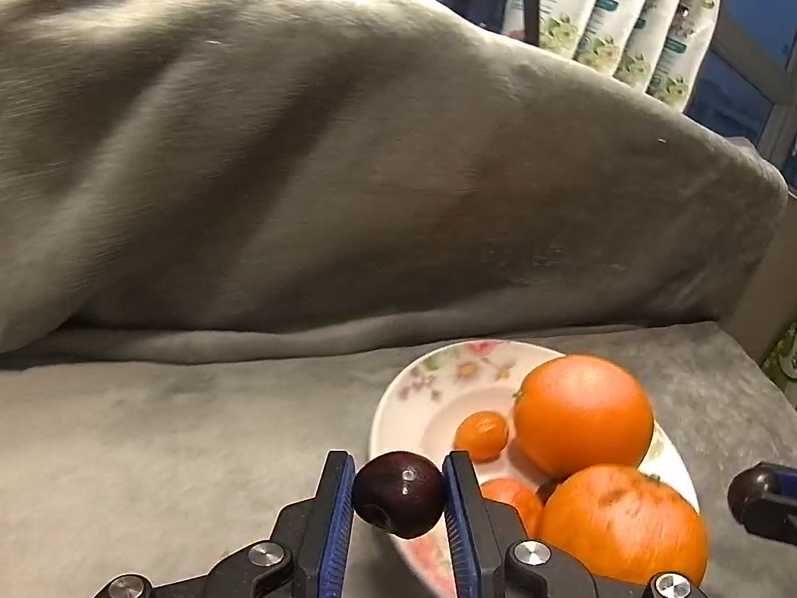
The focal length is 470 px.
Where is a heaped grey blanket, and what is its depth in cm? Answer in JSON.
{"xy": [186, 157], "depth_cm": 17.2}
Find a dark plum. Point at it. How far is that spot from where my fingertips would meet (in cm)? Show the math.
Where the fingertips would meet: at (397, 465), depth ~ 13.1 cm
Dark plum: at (397, 489), depth ~ 10.4 cm
Forward = object depth - fingertip depth = 10.4 - 13.1 = -2.7 cm
Right of the fingertips ~ 0.0 cm
Down from the fingertips ~ -0.1 cm
Straight-line distance = sqrt(forward**2 + right**2 + down**2) = sqrt((-2.7)**2 + 0.0**2 + (-0.1)**2) = 2.7 cm
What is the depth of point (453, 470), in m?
0.11
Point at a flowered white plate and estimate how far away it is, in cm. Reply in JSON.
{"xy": [443, 386], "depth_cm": 24.1}
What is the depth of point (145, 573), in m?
0.15
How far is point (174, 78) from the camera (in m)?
0.15
